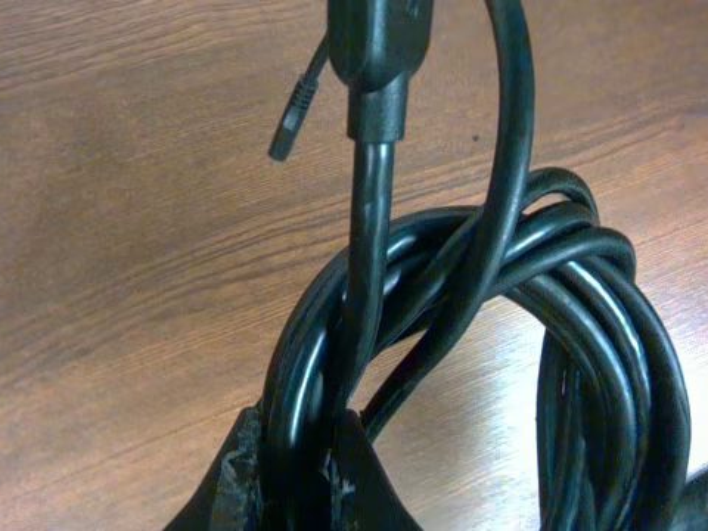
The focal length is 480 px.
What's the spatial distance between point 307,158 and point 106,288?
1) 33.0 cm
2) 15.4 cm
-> 2
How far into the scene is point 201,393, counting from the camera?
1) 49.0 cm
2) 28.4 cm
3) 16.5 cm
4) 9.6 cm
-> 2
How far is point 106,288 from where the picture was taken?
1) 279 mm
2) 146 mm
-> 1
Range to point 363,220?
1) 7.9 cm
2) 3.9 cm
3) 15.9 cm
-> 1
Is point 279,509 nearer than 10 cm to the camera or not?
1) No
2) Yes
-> 2
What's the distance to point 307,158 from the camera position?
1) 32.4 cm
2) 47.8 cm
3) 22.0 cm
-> 1
